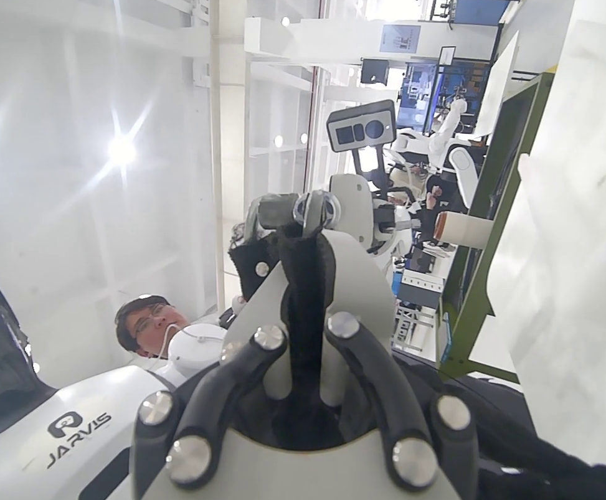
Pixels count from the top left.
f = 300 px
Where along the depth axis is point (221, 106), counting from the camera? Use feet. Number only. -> 15.1
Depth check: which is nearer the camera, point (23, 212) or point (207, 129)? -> point (23, 212)
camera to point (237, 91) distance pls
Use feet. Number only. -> 14.8
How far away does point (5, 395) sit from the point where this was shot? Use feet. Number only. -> 1.2
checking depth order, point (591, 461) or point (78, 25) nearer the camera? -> point (591, 461)
